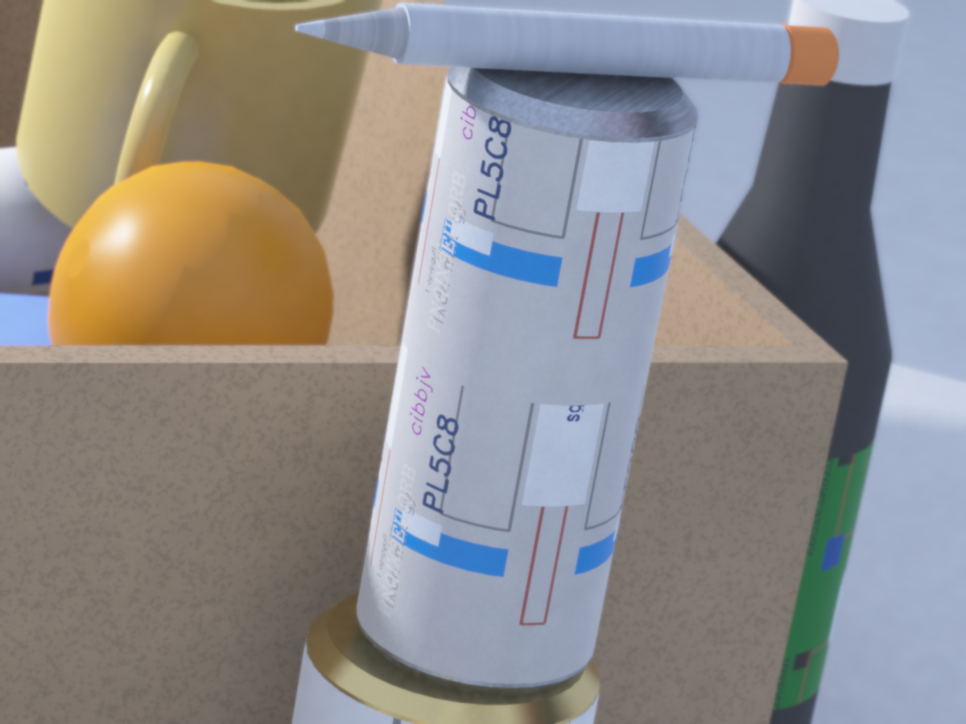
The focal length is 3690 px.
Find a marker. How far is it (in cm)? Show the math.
Location: (588, 43)
Edge pixels: (295, 27), (838, 56)
Size in pixels = sqrt((838 - 295)^2 + (56 - 27)^2) = 544 px
True size: about 11.9 cm
Depth = focal length * true size / size in pixels = 3690 * 11.9 / 544 = 80.7 cm
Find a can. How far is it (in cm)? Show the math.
Location: (522, 372)
Edge pixels: (471, 692), (576, 73)
Size in pixels = sqrt((576 - 471)^2 + (692 - 73)^2) = 628 px
True size: about 13.5 cm
Depth = focal length * true size / size in pixels = 3690 * 13.5 / 628 = 79.3 cm
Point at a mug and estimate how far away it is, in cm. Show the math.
Location: (187, 96)
Edge pixels: (22, 110), (352, 117)
Size in pixels = sqrt((352 - 22)^2 + (117 - 110)^2) = 330 px
True size: about 9.3 cm
Depth = focal length * true size / size in pixels = 3690 * 9.3 / 330 = 104.0 cm
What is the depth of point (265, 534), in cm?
83.9
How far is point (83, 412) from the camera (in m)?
0.81
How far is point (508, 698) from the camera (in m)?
0.80
